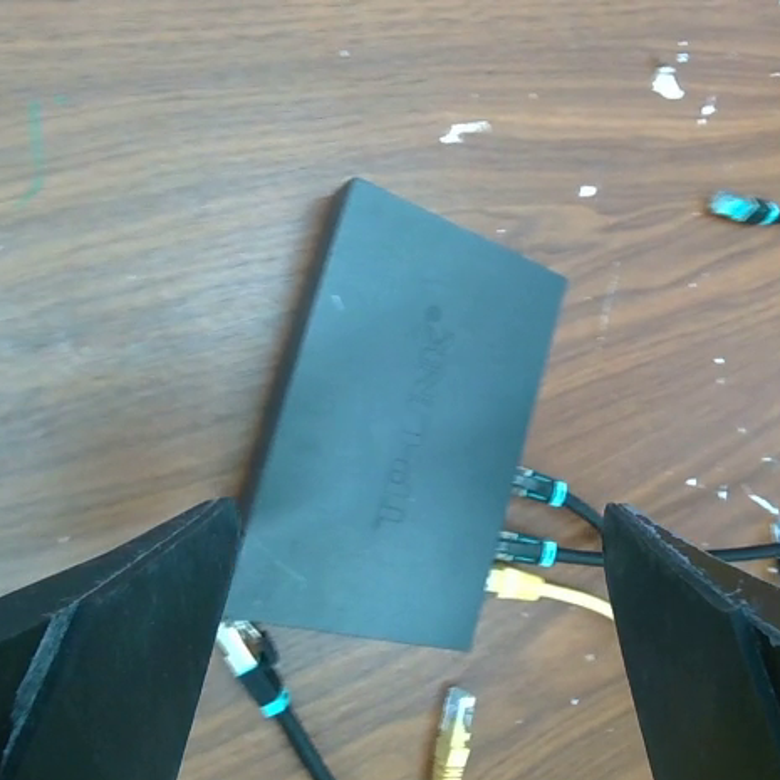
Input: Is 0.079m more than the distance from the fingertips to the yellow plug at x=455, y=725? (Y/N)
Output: N.
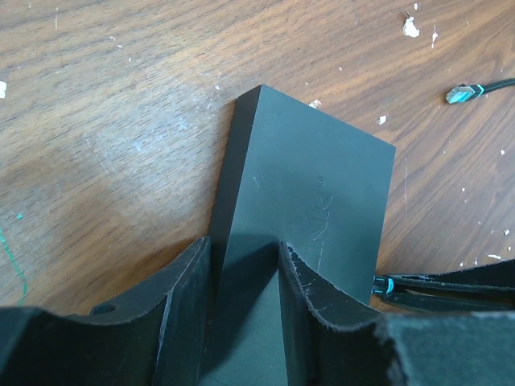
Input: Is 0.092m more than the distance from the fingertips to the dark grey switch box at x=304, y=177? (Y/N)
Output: Y.
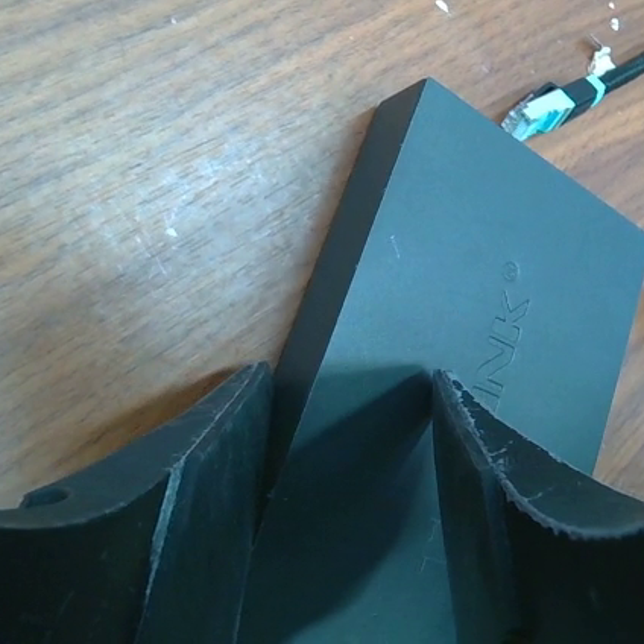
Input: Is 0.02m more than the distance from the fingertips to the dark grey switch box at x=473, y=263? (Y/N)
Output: N.
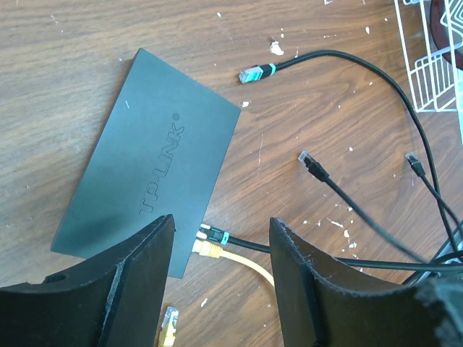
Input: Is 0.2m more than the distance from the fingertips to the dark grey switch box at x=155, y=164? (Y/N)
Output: Y.
